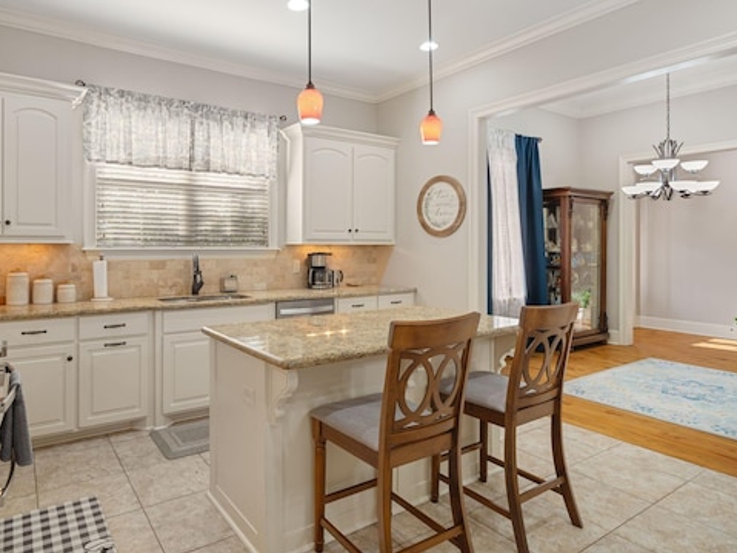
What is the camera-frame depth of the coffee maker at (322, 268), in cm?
482.8
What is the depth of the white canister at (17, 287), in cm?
332.8
